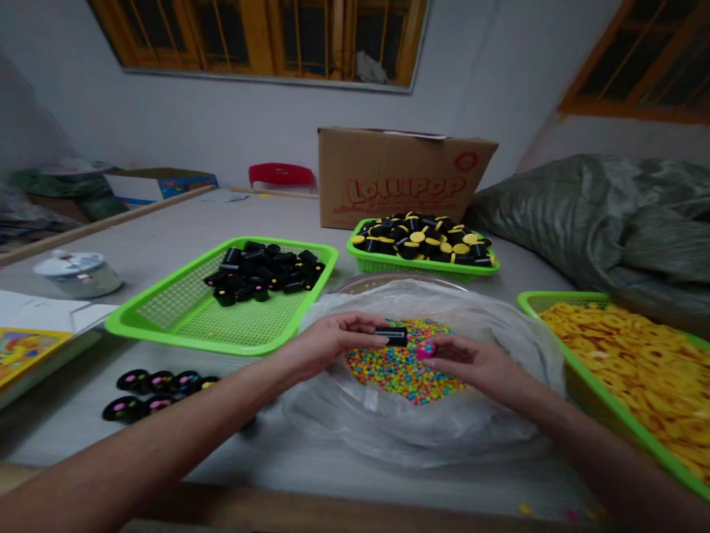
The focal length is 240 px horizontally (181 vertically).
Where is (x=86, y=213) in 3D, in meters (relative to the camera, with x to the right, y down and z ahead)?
(-1.502, -0.396, 1.379)

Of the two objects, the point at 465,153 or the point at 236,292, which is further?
the point at 465,153

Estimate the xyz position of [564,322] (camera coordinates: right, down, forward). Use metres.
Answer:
(0.392, 0.140, 0.432)

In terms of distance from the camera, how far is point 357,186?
71.7 centimetres

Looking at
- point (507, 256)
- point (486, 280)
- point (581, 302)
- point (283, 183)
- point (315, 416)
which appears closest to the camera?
point (315, 416)

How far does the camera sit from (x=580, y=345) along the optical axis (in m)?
0.39

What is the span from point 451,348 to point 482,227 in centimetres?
82.2

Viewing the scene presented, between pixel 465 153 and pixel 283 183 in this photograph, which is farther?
pixel 283 183

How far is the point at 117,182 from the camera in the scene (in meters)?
1.34

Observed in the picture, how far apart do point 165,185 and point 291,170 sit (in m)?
0.78

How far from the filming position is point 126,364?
1.181 ft

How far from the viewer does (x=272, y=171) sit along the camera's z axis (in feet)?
5.43

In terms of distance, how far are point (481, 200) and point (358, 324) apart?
87.7cm

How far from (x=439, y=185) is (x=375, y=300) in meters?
0.55

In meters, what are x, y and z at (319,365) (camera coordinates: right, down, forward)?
(-0.036, 0.135, 0.245)

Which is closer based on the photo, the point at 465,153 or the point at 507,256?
the point at 465,153

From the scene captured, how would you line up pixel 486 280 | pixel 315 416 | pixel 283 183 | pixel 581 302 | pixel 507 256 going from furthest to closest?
pixel 283 183
pixel 507 256
pixel 486 280
pixel 581 302
pixel 315 416

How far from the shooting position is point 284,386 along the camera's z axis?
0.756 ft

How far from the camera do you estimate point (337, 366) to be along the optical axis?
0.30 m

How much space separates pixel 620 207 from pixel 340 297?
67.2cm

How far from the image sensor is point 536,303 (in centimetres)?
45.6

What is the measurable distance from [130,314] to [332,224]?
60.2 cm

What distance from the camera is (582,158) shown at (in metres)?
0.70
